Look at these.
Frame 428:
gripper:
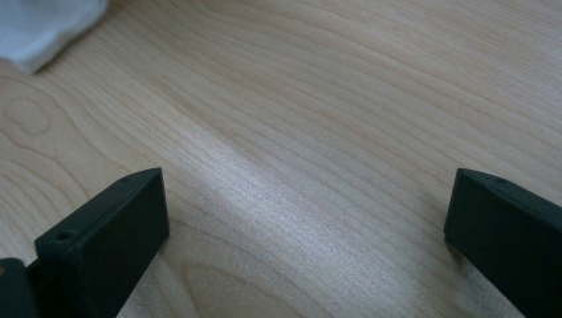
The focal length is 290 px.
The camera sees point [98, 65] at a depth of 13.1 cm.
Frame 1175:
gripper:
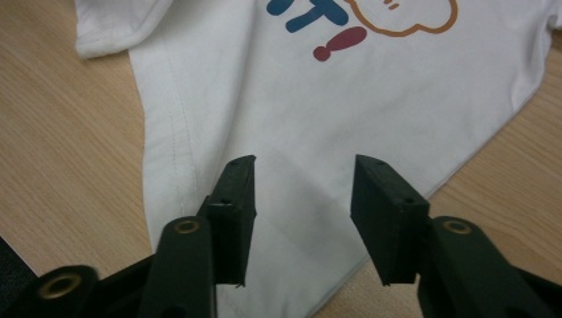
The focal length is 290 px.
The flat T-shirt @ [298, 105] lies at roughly 15.0 cm from the camera.
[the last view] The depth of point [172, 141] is 13.8 cm.
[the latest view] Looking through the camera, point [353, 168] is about 14.1 cm away.
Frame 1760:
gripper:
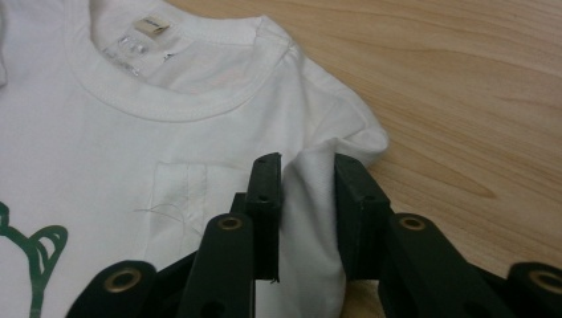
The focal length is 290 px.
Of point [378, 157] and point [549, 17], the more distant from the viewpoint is point [549, 17].
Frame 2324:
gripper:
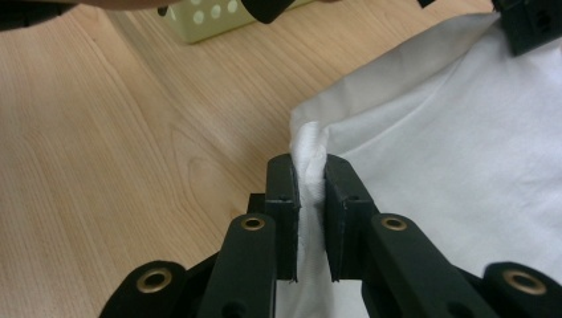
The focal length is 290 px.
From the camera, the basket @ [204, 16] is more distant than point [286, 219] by 14.4 cm.
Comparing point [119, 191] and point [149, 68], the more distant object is point [149, 68].
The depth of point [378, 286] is 6.5 cm.
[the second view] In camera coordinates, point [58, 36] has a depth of 15.6 cm.
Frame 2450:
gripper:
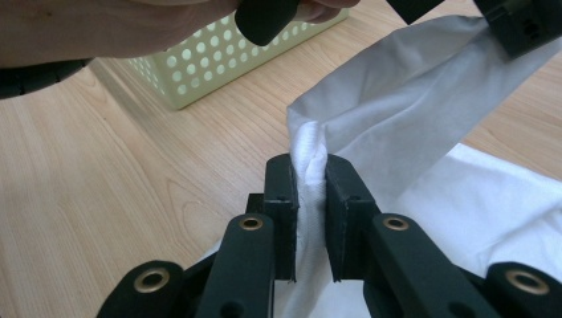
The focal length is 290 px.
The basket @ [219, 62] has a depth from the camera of 28.5 cm.
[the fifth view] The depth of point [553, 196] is 19.1 cm.
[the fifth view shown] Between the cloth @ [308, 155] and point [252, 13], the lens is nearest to the cloth @ [308, 155].
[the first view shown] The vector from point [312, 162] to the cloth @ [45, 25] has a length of 14.9 cm.
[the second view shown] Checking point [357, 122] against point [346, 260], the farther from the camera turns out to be point [357, 122].
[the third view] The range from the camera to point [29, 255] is 11.0 cm.
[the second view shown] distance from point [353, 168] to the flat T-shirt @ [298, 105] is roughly 4.3 cm
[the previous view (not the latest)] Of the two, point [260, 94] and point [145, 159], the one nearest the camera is point [145, 159].
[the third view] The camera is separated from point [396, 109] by 12.6 cm.
